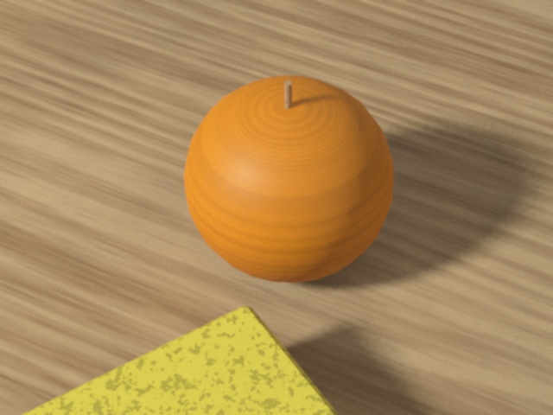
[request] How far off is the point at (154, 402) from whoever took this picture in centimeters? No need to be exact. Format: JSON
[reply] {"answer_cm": 40}
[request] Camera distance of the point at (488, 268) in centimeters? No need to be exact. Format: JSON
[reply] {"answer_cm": 48}
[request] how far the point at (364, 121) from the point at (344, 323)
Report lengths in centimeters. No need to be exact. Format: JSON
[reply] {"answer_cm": 7}
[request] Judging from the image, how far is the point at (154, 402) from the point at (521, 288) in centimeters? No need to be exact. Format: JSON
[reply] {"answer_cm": 15}
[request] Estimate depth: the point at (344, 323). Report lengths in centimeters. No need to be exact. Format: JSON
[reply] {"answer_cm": 46}
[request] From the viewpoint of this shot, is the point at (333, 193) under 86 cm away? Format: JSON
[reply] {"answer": true}
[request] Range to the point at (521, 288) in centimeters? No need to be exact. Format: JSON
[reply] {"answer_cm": 47}
